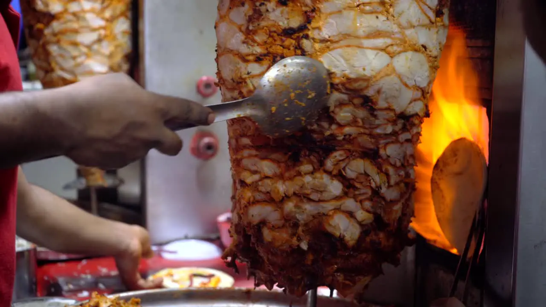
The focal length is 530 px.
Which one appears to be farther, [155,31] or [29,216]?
[155,31]

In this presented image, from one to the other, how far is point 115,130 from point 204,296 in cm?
71

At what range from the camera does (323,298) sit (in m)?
1.16

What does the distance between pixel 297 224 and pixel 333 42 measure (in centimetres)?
28

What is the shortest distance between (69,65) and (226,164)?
726 mm

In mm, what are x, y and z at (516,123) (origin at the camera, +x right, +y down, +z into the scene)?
(350, -43, 763)

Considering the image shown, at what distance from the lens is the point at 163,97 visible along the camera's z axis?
0.62 m

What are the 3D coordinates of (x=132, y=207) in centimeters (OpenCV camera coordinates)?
(-66, 25, 251)

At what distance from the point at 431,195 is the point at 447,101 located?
19 centimetres

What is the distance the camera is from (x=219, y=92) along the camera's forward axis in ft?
6.98

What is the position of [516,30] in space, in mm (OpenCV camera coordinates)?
(347, -175, 757)

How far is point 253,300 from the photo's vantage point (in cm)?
121

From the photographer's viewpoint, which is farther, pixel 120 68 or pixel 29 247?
pixel 120 68

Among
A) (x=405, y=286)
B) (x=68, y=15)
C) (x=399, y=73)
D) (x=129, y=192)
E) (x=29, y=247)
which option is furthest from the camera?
(x=129, y=192)

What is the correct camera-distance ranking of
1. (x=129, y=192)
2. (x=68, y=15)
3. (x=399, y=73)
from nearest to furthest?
(x=399, y=73), (x=68, y=15), (x=129, y=192)

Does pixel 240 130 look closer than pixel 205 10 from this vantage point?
Yes

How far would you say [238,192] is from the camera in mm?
879

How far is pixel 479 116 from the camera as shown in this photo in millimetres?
916

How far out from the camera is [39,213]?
1.37 metres

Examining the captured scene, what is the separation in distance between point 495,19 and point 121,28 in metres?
1.54

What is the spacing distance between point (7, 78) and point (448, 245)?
0.84m

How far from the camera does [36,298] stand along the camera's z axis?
125 centimetres

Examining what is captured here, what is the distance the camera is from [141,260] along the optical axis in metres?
1.98
